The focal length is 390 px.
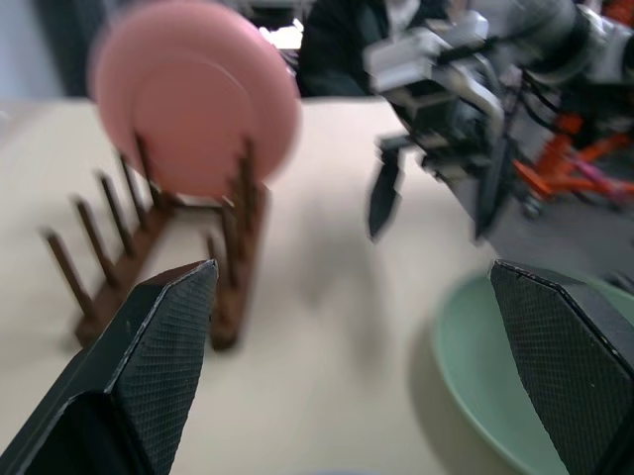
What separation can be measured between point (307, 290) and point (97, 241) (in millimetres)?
163

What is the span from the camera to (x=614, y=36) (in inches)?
13.26

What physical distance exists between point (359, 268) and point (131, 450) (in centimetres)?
30.1

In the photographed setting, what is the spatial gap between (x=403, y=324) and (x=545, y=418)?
0.228 m

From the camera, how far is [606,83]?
0.354 metres

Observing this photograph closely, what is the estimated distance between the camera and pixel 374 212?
29.3cm

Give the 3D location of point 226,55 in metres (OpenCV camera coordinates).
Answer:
(-0.073, -0.148, 0.309)

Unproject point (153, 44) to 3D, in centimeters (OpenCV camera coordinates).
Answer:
(-13.0, -15.6, 30.4)

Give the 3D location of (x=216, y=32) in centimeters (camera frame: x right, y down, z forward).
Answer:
(-7.8, -16.2, 29.9)

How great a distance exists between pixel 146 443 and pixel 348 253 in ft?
1.031

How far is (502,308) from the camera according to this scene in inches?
3.77

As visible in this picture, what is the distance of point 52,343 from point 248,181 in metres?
0.200

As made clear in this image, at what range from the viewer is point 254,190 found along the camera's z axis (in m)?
0.382

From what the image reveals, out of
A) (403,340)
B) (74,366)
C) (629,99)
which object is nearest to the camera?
(74,366)

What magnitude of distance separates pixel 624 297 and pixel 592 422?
30.9 centimetres

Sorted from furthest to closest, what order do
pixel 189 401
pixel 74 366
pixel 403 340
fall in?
pixel 403 340 > pixel 189 401 > pixel 74 366

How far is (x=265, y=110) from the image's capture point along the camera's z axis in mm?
340

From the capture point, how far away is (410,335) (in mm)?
293

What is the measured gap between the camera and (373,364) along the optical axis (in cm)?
27.2

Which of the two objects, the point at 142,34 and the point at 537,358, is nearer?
the point at 537,358

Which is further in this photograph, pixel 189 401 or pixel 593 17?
pixel 593 17

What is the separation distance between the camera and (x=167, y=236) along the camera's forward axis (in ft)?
1.248

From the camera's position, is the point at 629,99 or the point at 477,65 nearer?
the point at 477,65
